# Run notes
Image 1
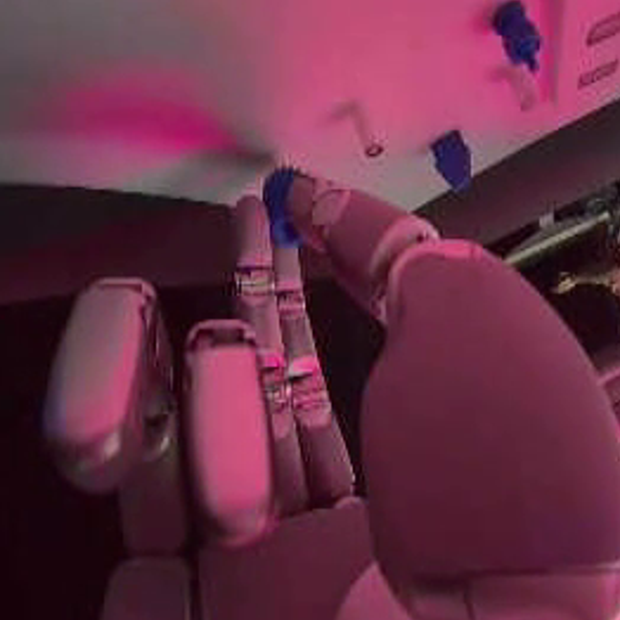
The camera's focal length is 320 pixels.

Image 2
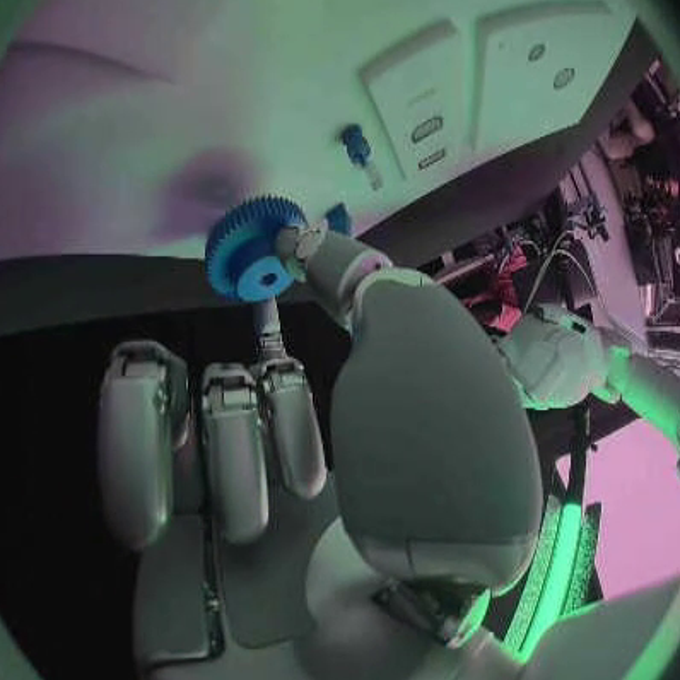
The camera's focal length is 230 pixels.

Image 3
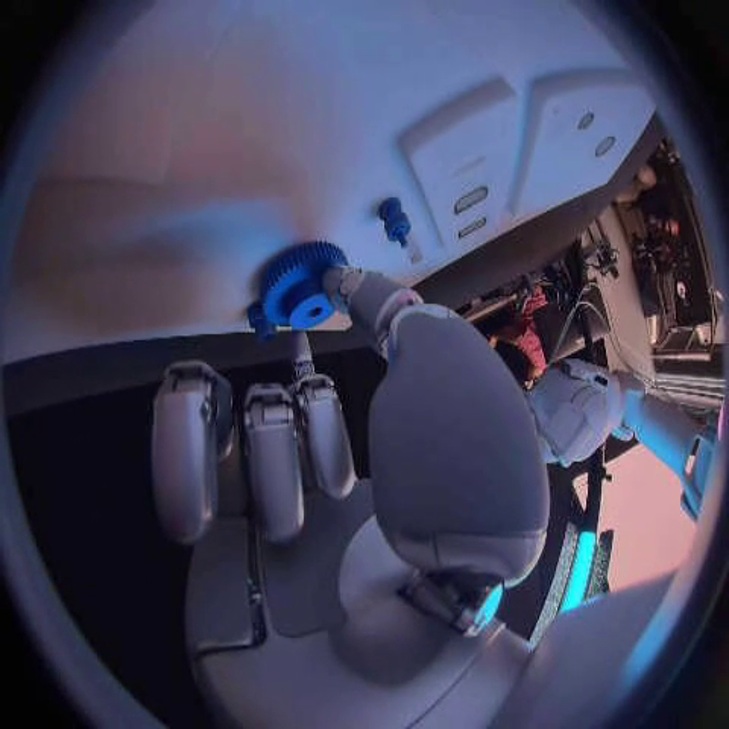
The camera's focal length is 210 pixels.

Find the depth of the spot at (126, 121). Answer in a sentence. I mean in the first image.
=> The spot at (126, 121) appears at a camera distance of 9.1 centimeters.
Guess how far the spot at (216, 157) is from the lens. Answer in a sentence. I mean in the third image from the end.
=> The spot at (216, 157) appears at a camera distance of 12.7 centimeters.
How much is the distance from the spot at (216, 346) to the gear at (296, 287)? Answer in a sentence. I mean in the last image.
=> Measured point to point, the spot at (216, 346) and the gear at (296, 287) are 12.7 centimeters apart.
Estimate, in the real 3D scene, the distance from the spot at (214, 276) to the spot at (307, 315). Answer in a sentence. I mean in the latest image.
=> Between the spot at (214, 276) and the spot at (307, 315), the distance is 5.9 centimeters.
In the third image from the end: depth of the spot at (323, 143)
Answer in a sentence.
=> The depth of the spot at (323, 143) is 14.0 centimeters.
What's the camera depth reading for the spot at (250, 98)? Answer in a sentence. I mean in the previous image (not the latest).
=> Along the camera's viewing axis, the spot at (250, 98) is 7.6 centimeters out.
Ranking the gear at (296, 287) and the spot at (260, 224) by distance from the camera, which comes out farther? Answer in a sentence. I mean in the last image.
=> When the gear at (296, 287) and the spot at (260, 224) are compared by camera distance, the farther is the gear at (296, 287).
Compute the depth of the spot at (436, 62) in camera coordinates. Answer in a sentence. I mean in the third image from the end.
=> The z-distance from the camera to the spot at (436, 62) is 10.6 centimeters.
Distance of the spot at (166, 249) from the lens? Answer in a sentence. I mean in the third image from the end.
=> From where the picture was taken, the spot at (166, 249) is about 19.1 centimeters away.
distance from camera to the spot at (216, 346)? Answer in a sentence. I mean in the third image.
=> The distance from the camera to the spot at (216, 346) is 17.7 centimeters.
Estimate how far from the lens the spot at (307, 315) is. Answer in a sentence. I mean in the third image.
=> In camera coordinates, the spot at (307, 315) has a depth of 12.6 centimeters.
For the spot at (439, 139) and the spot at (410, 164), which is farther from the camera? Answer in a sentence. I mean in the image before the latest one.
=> Between the spot at (439, 139) and the spot at (410, 164), the greater distance from the camera belongs to the spot at (410, 164).
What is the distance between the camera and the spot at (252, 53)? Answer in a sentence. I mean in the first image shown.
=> The distance from the camera to the spot at (252, 53) is 8.6 centimeters.
